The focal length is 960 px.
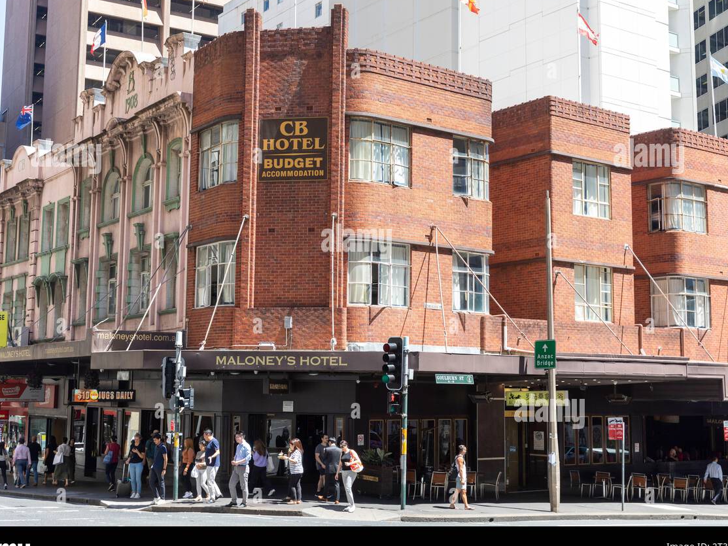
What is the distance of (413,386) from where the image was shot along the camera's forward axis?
28.6 metres

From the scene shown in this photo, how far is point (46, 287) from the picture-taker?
3927cm

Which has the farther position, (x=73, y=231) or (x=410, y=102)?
(x=73, y=231)

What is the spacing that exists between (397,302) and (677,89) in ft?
107

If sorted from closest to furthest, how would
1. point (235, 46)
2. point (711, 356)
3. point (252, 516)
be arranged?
point (252, 516)
point (235, 46)
point (711, 356)

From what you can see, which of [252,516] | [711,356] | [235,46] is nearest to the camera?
[252,516]

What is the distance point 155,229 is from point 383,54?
9.46m

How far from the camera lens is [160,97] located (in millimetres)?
31427

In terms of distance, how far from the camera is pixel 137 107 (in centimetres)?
3334

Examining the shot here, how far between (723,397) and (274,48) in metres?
17.3

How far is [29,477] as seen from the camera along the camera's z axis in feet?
110

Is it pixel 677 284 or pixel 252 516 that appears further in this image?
pixel 677 284

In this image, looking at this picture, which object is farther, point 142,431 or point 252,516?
point 142,431

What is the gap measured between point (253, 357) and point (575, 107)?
14547 millimetres

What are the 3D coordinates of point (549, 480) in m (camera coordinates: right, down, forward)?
(4.65, 5.22, 24.07)

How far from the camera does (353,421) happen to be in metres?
27.3

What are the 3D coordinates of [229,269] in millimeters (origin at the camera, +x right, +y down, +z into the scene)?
(-3892, -95, 27611)

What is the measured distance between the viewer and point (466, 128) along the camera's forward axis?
97.6 feet

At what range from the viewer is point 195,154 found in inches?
1160

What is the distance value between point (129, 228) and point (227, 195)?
7.05 meters

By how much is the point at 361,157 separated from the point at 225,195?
411cm

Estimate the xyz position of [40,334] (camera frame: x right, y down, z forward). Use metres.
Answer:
(-13.42, 2.55, 39.65)

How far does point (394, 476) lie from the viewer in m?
26.5
